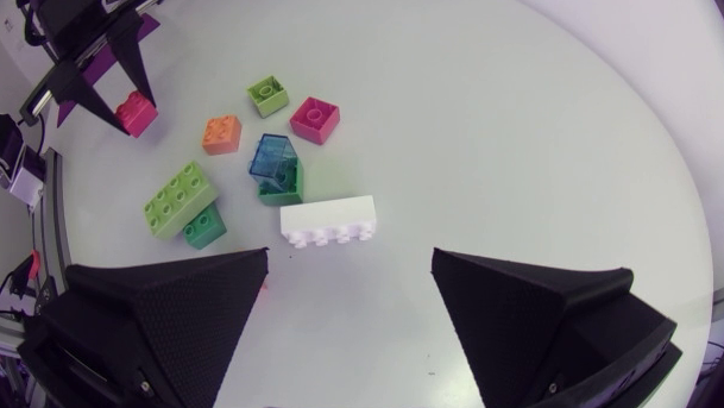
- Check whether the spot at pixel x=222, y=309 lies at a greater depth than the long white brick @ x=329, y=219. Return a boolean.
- False
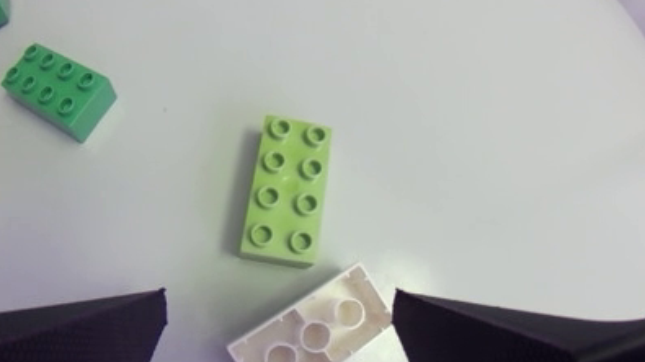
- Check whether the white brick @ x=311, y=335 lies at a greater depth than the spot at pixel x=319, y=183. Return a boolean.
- False
